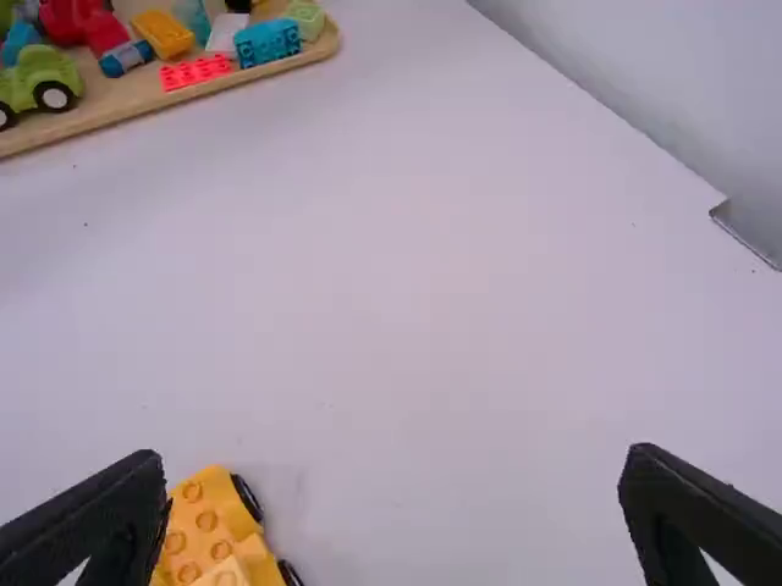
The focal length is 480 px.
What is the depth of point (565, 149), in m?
0.403
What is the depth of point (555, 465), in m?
0.264
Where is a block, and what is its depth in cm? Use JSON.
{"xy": [159, 27], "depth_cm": 45.1}
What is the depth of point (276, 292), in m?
0.323
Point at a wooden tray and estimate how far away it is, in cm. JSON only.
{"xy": [113, 100], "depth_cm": 42.6}
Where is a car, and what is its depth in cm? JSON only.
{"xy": [44, 82], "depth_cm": 39.6}
